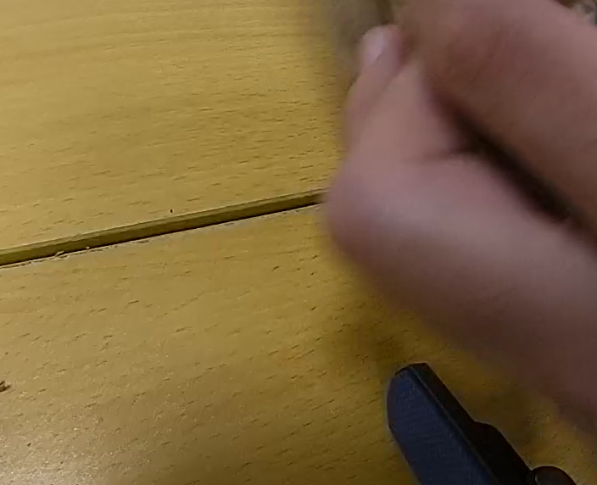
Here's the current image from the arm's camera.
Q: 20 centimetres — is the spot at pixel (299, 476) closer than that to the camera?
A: yes
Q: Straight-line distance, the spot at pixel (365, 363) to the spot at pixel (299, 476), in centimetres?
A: 3.4 centimetres
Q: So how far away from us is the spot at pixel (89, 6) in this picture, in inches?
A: 7.8 inches
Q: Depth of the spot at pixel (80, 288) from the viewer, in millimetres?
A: 126 millimetres
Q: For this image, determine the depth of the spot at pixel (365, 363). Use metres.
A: 0.132 metres
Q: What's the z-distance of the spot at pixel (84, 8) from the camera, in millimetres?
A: 196 millimetres
